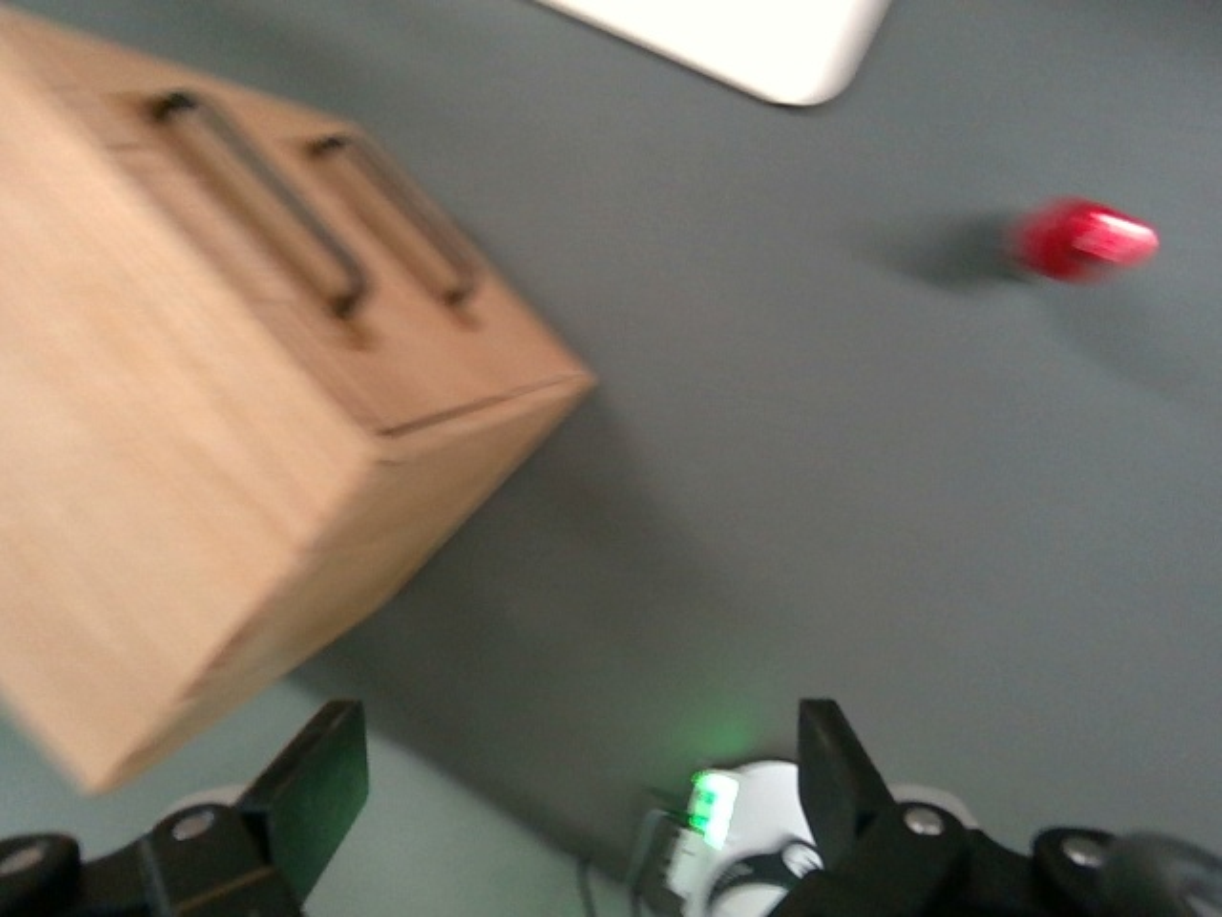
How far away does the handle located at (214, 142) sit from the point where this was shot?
41.6 cm
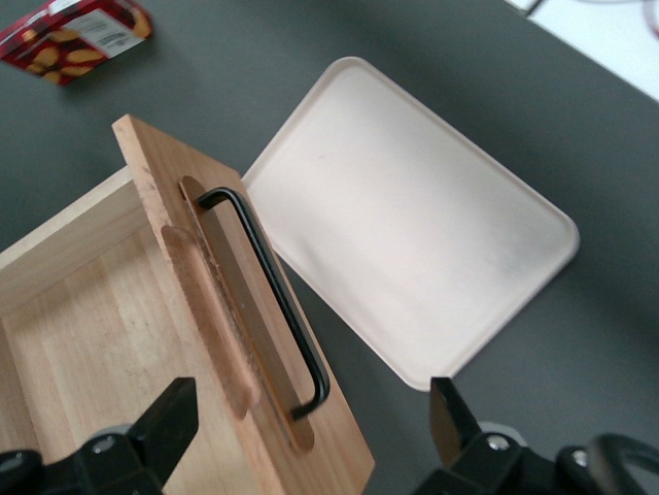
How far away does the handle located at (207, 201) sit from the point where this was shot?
26.7 cm
